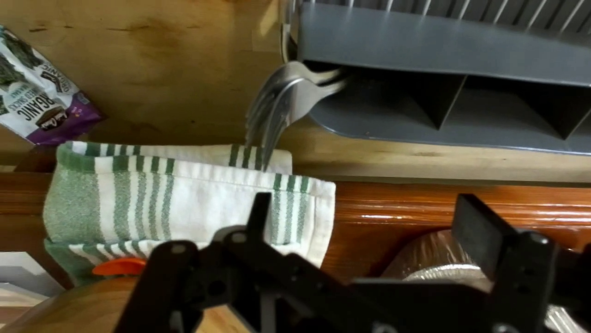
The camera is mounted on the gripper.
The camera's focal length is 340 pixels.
Of the snack bag and the spot at [419, 63], is the latter farther from the camera? No
How far into the scene is the spot at [70, 55], counting from the camera? 13.6 inches
forks visible? Yes
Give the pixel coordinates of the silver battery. Can't see any silver battery
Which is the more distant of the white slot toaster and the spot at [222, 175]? Not visible
I'd like the distance from the camera to the striped towel at [207, 198]. 11.2 inches
